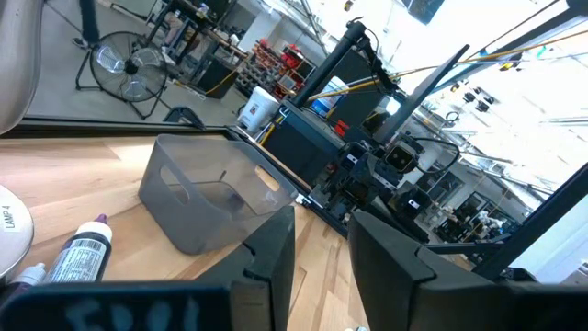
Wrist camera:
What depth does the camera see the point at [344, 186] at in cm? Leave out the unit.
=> 75.0
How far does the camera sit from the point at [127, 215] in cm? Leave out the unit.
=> 33.7
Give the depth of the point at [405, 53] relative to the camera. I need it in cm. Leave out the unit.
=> 369.4
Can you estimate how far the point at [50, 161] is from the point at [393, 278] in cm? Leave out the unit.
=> 40.0
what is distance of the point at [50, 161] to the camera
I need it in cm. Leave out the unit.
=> 33.1
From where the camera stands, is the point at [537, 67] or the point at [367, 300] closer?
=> point at [367, 300]
